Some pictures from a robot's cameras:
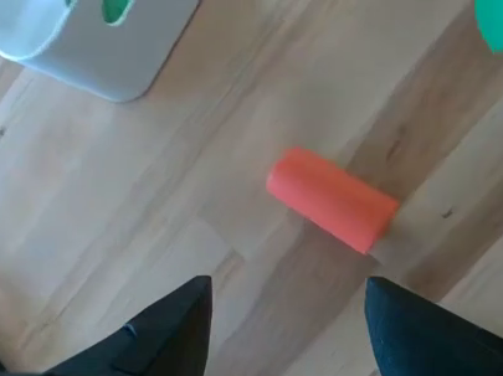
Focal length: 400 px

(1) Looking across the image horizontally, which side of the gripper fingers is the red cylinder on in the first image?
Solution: right
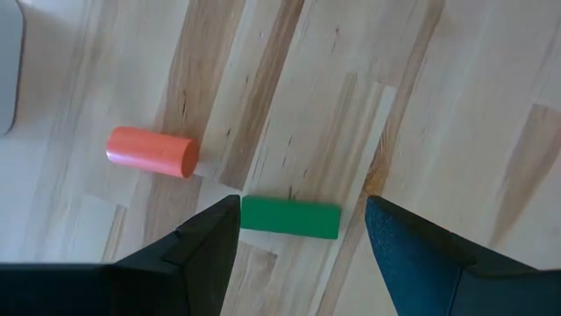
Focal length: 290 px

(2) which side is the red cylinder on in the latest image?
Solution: left
